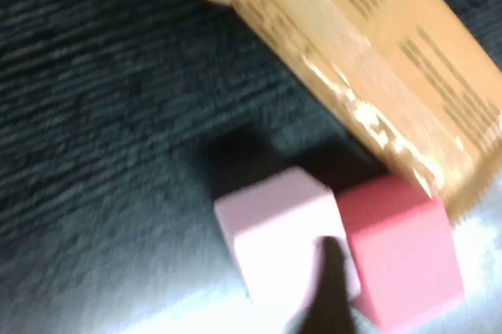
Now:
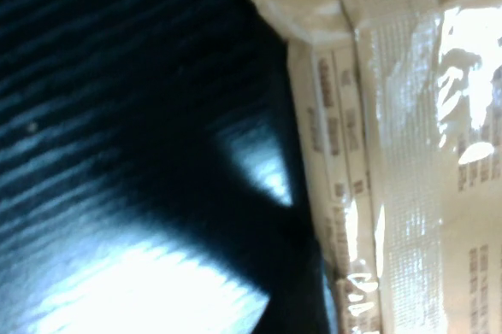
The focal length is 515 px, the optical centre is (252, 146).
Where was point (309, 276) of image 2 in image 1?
on the gripper
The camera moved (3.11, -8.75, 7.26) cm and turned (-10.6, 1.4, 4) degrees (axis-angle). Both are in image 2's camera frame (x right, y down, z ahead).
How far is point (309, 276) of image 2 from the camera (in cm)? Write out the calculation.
Match in image 1: it moves with the camera, so can't triangulate
Depth ≈ 9.2 cm
